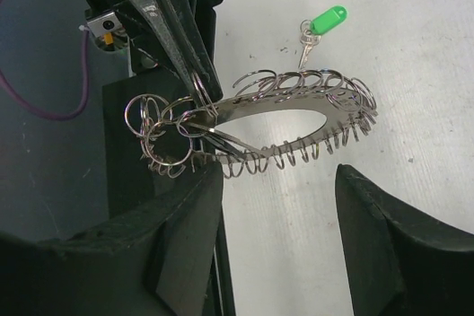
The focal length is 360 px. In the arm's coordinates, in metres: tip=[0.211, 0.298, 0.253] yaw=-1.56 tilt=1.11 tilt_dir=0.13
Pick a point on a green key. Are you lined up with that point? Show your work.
Green key: at (336, 14)
Where the gripper would land if lowered straight down: (339, 196)
Error right in the image ≈ 0.004 m
Error up in the image ≈ 0.216 m
Image right, in the arm's axes = (cos(yaw), sin(yaw)) = (cos(-1.56), sin(-1.56)) = (0.011, -1.000)
Image up, in the arm's axes = (-sin(yaw), cos(yaw)) = (1.000, 0.011)
Move = error right * image right + error up * image up = 0.004 * (0.011, -1.000) + 0.216 * (1.000, 0.011) = (0.216, -0.002) m
New position = tip + move = (0.211, 0.298) + (0.216, -0.002) = (0.427, 0.296) m
Distance to move = sqrt(0.216^2 + (-0.002)^2) = 0.216 m
Lined up (within 0.02 m)? 0.216 >= 0.02, so no
